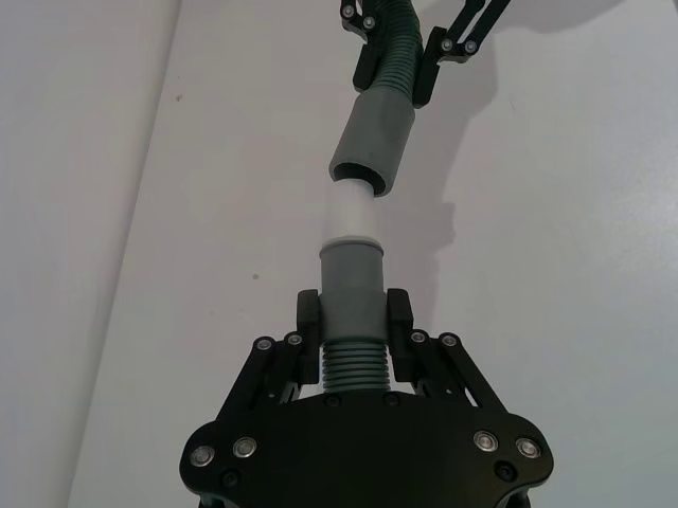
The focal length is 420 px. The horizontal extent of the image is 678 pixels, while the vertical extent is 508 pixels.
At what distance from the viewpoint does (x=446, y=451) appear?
3.03 inches

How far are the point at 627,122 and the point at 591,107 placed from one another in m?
0.02

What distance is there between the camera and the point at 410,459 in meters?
0.07

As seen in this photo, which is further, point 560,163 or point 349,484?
point 560,163

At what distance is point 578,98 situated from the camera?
0.21 metres

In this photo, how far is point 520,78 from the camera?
225 millimetres

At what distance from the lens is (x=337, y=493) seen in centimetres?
7.0

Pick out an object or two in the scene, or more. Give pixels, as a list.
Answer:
- short grey tube [352,284]

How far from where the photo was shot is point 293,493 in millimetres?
70

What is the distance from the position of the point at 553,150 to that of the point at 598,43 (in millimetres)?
62

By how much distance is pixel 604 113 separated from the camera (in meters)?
0.21

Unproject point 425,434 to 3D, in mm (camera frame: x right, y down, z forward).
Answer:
(16, 36, 80)

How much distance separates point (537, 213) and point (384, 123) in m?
0.11

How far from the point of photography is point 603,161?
20.2 centimetres

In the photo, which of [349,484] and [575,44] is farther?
[575,44]

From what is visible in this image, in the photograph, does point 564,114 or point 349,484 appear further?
point 564,114

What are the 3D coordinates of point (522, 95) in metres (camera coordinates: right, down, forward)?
(0.098, -0.082, 0.223)
